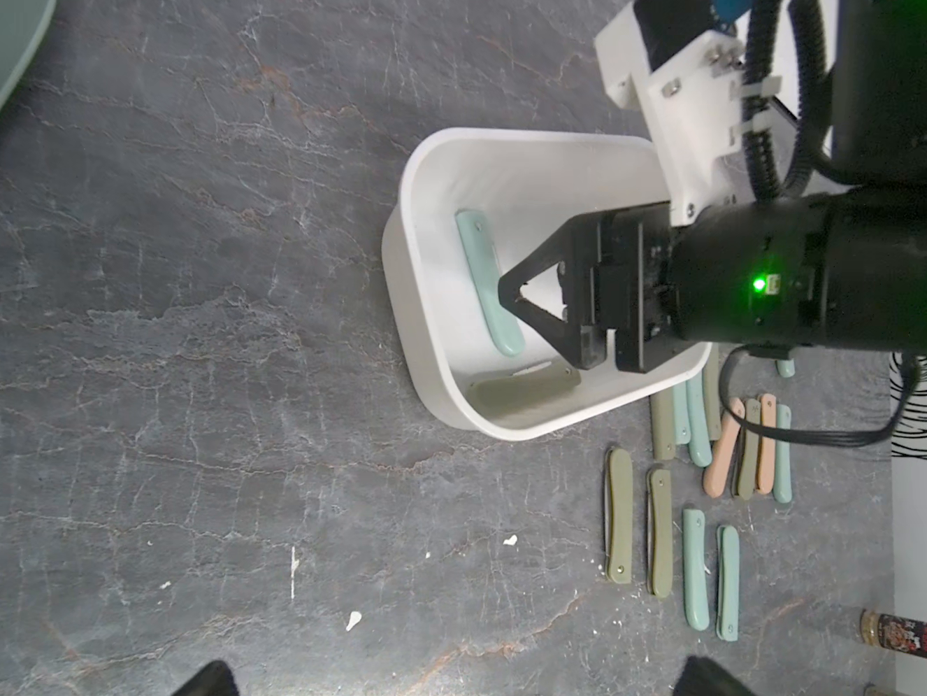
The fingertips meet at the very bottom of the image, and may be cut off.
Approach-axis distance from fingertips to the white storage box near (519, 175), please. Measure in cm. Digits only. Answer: 28.3
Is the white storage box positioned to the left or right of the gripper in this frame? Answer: right
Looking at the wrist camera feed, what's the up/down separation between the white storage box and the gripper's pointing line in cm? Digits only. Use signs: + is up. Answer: +8.0
